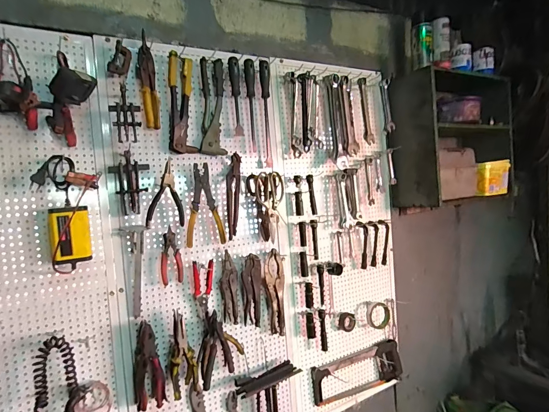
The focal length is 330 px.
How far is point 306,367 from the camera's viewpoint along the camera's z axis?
3.614 ft

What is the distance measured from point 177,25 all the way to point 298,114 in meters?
0.444

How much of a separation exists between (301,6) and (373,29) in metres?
0.359

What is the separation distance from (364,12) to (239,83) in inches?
26.66

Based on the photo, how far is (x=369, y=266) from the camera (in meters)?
1.244

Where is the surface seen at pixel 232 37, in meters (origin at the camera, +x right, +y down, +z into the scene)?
(-0.130, -0.505, 0.971)

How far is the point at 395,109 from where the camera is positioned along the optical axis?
1354 mm

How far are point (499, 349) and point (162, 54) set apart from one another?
192.9 centimetres

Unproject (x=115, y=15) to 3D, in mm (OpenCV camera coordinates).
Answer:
(-401, -478, 776)

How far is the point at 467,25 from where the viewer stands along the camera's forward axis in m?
1.600

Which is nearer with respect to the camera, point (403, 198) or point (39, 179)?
point (39, 179)

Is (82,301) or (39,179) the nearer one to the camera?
(39,179)

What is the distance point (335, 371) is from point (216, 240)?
25.30 inches

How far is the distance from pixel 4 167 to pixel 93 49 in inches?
13.75

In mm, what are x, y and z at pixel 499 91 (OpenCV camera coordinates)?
(907, -468, 1444)

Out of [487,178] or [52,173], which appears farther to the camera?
[487,178]

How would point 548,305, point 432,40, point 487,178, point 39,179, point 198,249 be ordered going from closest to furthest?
point 39,179 < point 198,249 < point 432,40 < point 487,178 < point 548,305

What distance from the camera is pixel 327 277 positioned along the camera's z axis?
1.127 meters

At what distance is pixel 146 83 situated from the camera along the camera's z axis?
782 mm

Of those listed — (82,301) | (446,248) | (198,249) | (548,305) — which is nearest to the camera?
(82,301)

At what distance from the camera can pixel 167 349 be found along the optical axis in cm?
85.7

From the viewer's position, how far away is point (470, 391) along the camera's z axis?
1.690 m

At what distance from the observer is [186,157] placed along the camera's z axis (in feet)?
2.884
